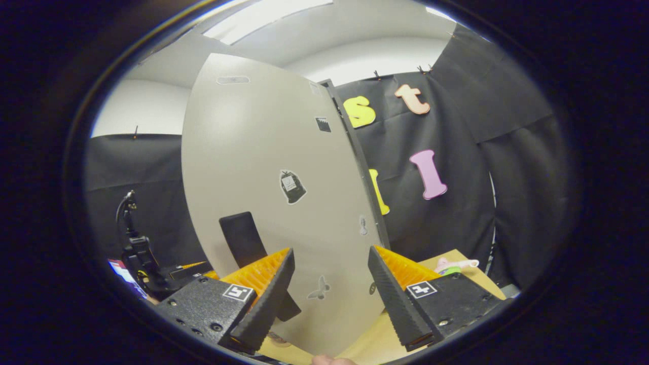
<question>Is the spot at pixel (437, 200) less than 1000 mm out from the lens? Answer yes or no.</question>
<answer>Yes</answer>
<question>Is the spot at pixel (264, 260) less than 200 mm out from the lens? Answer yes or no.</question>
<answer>Yes</answer>
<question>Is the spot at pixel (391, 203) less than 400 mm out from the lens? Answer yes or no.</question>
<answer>No</answer>
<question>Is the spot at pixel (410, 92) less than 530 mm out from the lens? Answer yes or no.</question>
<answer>No</answer>
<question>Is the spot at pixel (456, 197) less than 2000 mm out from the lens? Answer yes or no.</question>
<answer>Yes</answer>
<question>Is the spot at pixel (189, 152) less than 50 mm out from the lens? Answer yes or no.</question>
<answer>No</answer>
